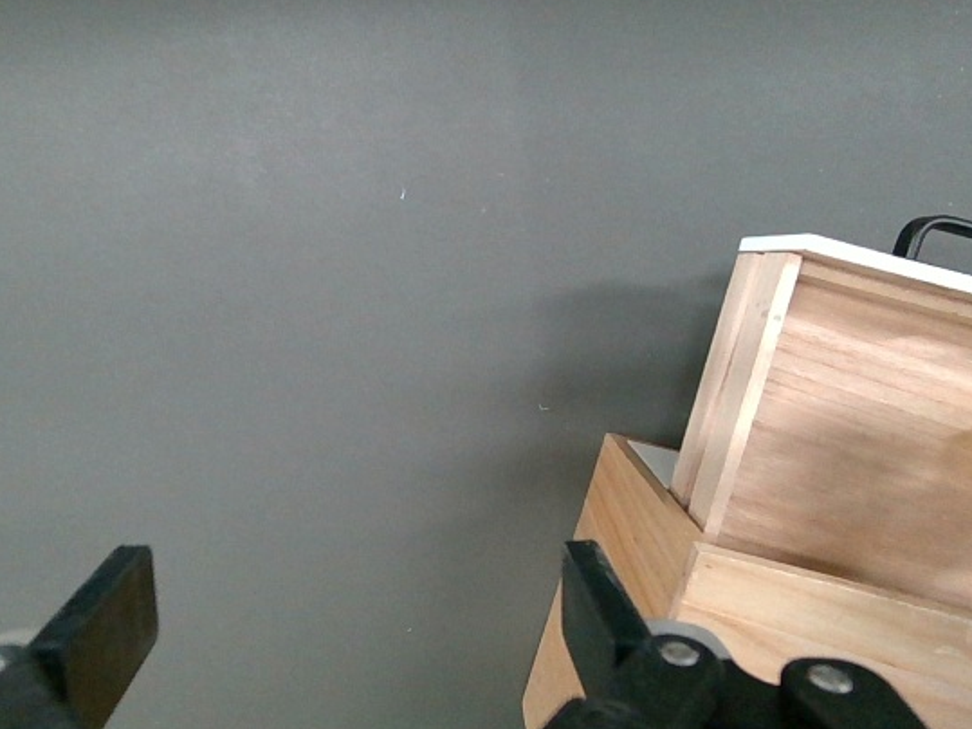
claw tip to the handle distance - 39.4 cm.
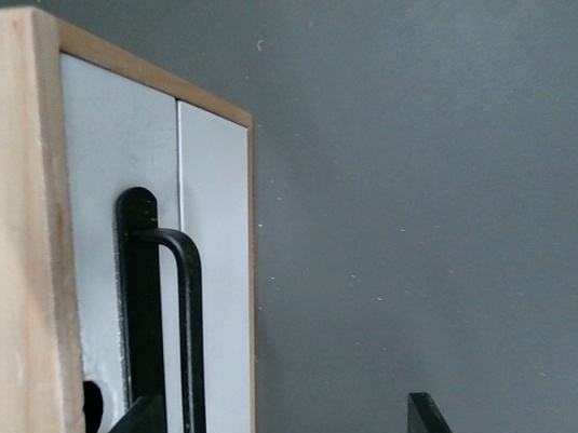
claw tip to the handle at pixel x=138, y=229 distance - 12.1 cm.
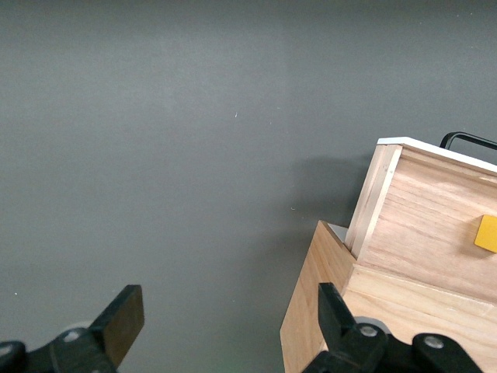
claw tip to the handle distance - 39.6 cm.
